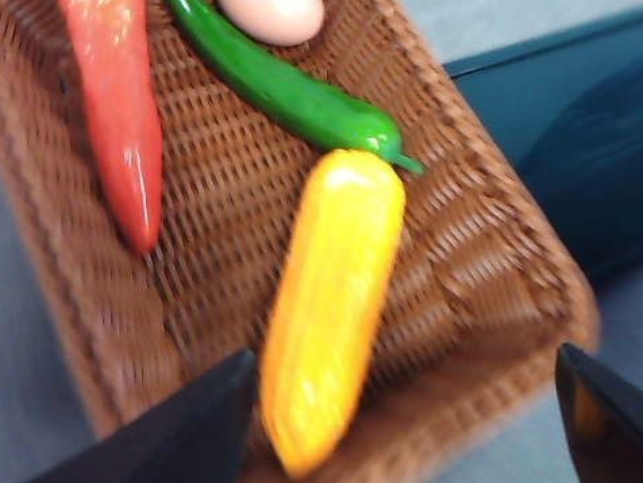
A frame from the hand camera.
Input: Seen from the camera, to align the gripper with the green pepper at (311,107), should I move the gripper right or left?
[A] right
[B] left
Output: B
Input: If fog creeps into the image from the bottom edge, which of the corn or the green pepper at (311,107) is swallowed first?
[A] the corn
[B] the green pepper
Output: A
Input: If you swept your eyes down from the top edge of the picture, which of the corn or the green pepper at (311,107) would you come to first?
[A] the green pepper
[B] the corn
Output: A
